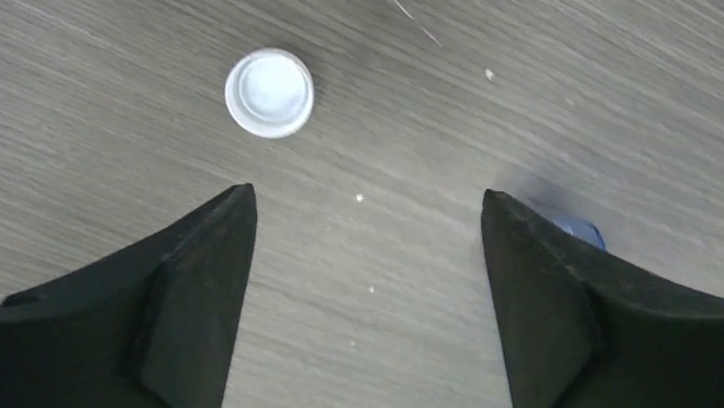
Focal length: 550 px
Is the white cap at (270,81) more than 20 mm wide, edge to edge? yes
the depth at the white cap at (270,81)? Reply in plain English. Close to 207 mm.
